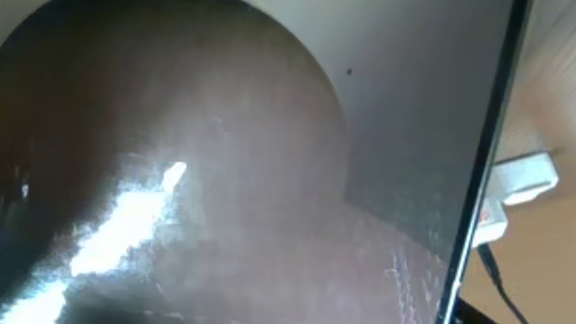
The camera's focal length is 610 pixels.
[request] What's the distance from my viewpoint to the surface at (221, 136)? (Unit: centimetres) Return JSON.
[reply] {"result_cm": 7.8}
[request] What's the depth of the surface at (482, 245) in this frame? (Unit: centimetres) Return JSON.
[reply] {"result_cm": 99.2}
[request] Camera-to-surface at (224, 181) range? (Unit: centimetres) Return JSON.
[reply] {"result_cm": 8.1}
